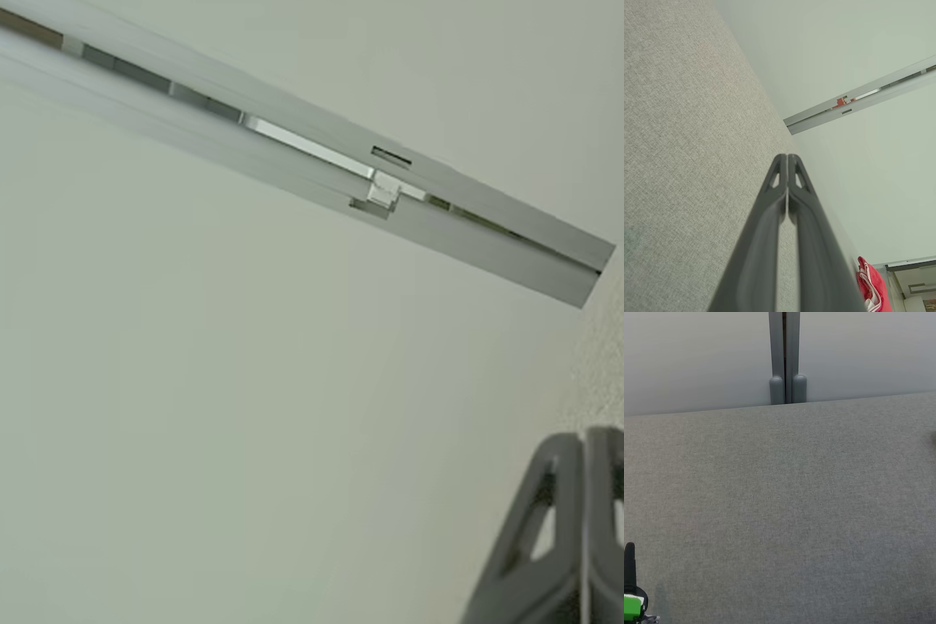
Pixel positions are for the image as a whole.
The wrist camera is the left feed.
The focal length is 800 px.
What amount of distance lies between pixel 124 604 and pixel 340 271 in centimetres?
52.1

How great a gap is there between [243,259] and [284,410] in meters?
0.17

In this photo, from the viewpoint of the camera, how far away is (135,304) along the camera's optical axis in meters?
0.84

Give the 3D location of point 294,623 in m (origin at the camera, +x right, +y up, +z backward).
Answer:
(-0.026, -0.393, -1.028)

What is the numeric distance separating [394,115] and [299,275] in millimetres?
178

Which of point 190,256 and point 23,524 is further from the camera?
point 23,524

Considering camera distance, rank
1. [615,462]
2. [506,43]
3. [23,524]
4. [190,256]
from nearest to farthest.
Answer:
[615,462], [506,43], [190,256], [23,524]

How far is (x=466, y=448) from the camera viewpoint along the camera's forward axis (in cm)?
86.6

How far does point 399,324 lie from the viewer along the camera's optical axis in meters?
0.81

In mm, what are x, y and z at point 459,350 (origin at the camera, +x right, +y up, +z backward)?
(147, -39, -819)

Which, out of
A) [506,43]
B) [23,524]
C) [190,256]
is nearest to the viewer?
[506,43]

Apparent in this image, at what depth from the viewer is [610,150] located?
2.304 feet

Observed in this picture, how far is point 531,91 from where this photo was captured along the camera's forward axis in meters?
0.69

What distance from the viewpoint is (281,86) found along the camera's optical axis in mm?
731

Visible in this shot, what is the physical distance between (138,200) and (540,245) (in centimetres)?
36.5

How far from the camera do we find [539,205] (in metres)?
0.74

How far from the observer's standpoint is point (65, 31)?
74.0 cm

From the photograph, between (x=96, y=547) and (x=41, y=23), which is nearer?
(x=41, y=23)

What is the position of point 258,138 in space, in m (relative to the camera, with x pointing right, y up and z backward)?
(-0.042, 0.149, -0.754)

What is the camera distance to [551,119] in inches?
27.56

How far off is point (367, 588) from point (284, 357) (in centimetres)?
33.7

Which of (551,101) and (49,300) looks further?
(49,300)

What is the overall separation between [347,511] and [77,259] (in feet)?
1.25
